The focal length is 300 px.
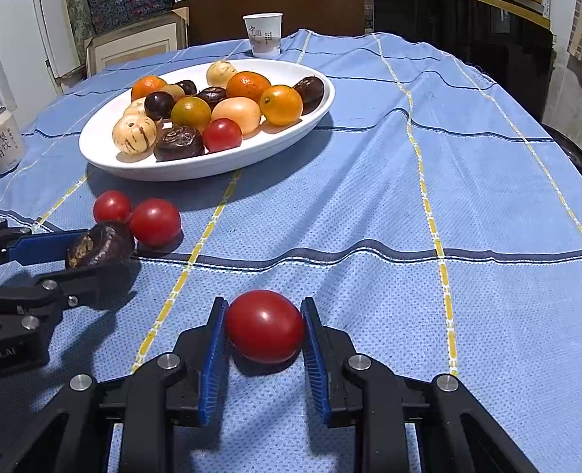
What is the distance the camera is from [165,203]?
0.165 metres

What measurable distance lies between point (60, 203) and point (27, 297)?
0.180m

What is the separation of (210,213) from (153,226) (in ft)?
0.149

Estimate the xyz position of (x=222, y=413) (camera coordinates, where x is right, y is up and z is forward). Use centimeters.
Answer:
(-2.7, -7.5, 10.7)

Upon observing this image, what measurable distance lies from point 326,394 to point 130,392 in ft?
0.163

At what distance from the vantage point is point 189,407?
0.060 m

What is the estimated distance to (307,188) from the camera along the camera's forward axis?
0.206 m

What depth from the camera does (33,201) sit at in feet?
0.711

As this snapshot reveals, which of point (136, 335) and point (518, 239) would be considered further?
point (518, 239)

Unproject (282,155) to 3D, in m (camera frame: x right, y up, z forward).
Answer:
(-0.006, 0.065, 0.236)

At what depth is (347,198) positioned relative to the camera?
190 millimetres

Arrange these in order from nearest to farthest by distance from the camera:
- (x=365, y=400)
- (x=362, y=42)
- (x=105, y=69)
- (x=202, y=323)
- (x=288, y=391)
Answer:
(x=365, y=400) → (x=288, y=391) → (x=202, y=323) → (x=362, y=42) → (x=105, y=69)

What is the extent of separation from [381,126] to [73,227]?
10.88 inches

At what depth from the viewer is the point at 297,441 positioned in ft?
0.323

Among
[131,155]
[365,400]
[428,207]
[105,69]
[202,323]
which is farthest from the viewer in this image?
[105,69]

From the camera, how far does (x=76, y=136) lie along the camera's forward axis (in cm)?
30.8

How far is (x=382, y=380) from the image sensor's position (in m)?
0.069

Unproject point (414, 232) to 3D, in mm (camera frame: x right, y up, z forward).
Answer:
(77, 2, 174)

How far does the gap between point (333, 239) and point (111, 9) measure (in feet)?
6.029

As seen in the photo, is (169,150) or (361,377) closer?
(361,377)

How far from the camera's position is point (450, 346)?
12.3 centimetres

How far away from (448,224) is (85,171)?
32.4cm

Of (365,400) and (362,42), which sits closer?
(365,400)
